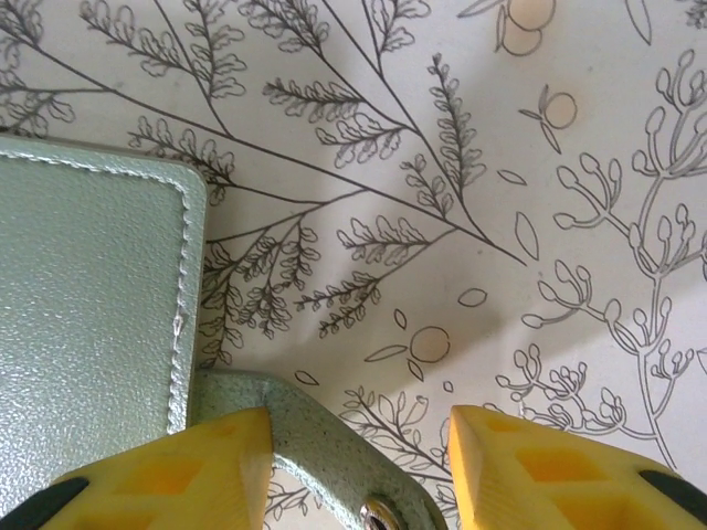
pixel (660, 252) range from camera: 0.097 metres.
pixel (325, 367) camera depth: 0.093 metres.
pixel (491, 433) depth value: 0.076 metres.
lens-to-pixel (488, 508) distance: 0.069 metres.
pixel (431, 478) camera distance: 0.105 metres.
distance pixel (60, 488) to pixel (203, 50): 0.072 metres.
pixel (60, 488) depth (from camera): 0.061 metres.
